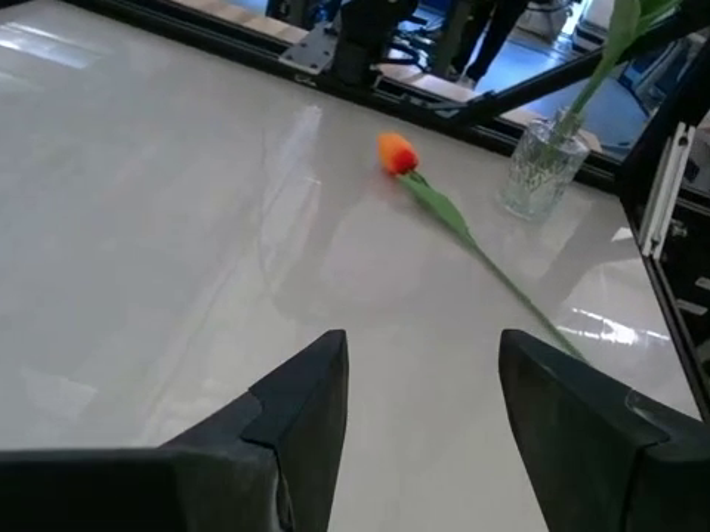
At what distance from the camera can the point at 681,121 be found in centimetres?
50.0

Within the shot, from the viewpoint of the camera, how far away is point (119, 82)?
18.65 inches

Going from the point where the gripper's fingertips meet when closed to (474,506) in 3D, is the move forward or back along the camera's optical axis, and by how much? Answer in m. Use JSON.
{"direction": "forward", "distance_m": 0.143}

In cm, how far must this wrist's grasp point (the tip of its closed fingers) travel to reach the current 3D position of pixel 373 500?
16.7

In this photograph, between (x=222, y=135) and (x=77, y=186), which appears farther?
(x=222, y=135)

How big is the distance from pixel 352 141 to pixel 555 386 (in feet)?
1.499

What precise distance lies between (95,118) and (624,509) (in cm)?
46.9

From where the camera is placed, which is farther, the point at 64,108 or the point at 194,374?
the point at 64,108

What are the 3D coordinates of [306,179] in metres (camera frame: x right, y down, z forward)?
(-0.042, -0.077, 0.433)

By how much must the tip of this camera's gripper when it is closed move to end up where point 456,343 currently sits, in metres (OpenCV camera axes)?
(0.056, 0.035, 0.225)

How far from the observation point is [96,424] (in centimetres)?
23.8

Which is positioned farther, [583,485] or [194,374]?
[194,374]

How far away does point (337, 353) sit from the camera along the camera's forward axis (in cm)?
9.2

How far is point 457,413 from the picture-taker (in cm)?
29.2

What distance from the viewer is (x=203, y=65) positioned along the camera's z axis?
0.543 m

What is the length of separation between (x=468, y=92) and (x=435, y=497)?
24.10 inches

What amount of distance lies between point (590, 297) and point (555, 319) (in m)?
0.058

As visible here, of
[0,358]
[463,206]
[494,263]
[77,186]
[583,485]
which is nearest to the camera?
[583,485]

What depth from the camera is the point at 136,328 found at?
28.2 centimetres

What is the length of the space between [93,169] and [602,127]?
10.589ft

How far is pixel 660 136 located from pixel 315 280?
17.12 inches

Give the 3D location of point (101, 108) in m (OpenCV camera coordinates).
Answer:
(-0.223, -0.139, 0.433)

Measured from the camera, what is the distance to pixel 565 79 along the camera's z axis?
504mm

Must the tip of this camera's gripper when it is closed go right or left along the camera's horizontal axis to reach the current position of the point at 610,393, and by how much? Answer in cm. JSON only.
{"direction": "right", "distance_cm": 2.3}

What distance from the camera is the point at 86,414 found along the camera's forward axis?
0.241 metres

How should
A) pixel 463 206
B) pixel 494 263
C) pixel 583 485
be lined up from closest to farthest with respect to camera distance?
pixel 583 485 → pixel 494 263 → pixel 463 206

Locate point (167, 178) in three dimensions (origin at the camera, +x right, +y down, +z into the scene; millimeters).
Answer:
(-147, -69, 387)
